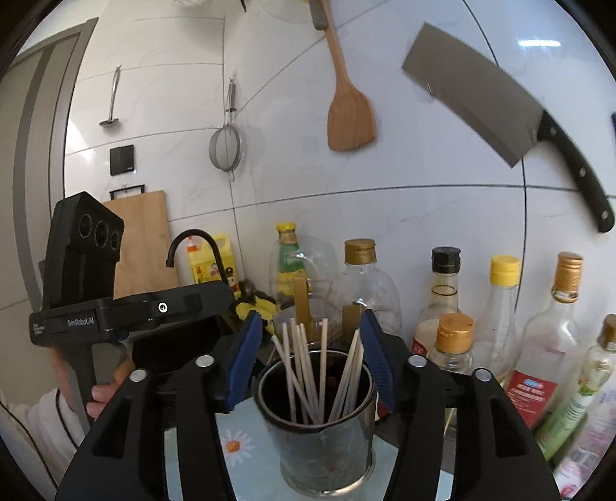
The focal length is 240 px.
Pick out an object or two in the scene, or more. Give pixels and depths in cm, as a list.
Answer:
- metal cup [323,442]: 13.4 cm
- chopsticks [308,370]: 21.8 cm

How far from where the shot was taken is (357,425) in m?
0.14

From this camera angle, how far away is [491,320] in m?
0.17

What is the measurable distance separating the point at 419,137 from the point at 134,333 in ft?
2.79

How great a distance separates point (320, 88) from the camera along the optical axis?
0.34 metres

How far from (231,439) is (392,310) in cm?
29.3

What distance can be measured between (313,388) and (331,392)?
0.095ft

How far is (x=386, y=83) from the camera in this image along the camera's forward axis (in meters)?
0.24

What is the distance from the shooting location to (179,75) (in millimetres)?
571

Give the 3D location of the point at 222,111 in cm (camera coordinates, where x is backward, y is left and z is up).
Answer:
(-70.1, 30.6, 51.9)

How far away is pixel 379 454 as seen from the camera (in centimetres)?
21.5

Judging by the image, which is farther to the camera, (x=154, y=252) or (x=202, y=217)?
(x=202, y=217)

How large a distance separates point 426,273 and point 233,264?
60.7 cm

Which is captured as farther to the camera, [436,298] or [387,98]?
[387,98]

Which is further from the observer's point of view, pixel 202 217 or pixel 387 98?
pixel 202 217

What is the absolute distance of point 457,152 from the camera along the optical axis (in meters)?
0.21

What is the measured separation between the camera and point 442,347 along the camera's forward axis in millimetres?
166

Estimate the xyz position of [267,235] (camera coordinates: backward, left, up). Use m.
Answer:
(-0.612, 0.103, 0.054)
